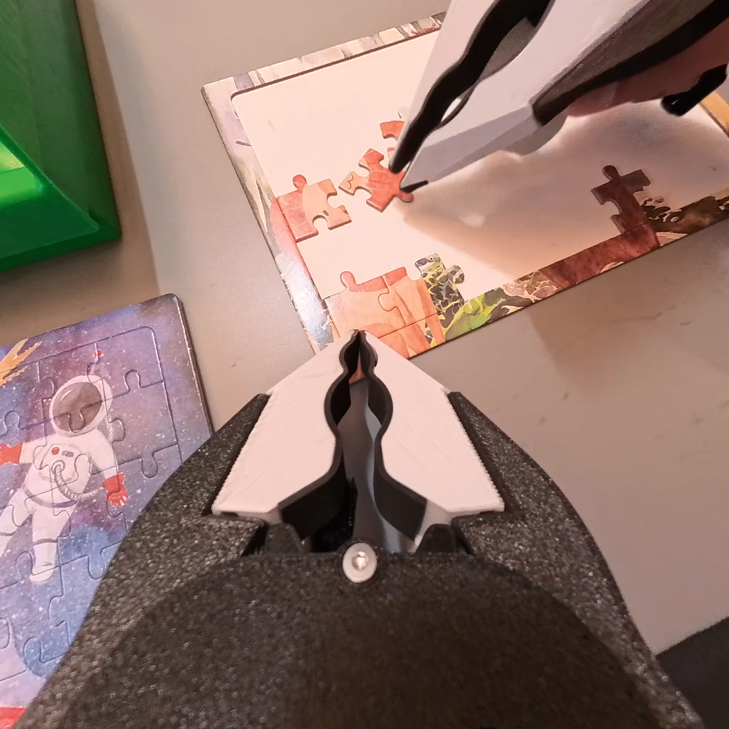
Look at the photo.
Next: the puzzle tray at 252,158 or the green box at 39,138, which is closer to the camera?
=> green box
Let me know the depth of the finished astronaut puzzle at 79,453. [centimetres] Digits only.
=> 13.8
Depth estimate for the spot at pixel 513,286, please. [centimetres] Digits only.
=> 16.5
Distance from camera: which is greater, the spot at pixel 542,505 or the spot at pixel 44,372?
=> spot at pixel 44,372
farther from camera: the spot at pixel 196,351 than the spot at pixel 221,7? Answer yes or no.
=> no
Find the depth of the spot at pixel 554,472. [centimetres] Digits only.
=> 14.2
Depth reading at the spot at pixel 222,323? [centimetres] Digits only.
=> 15.9
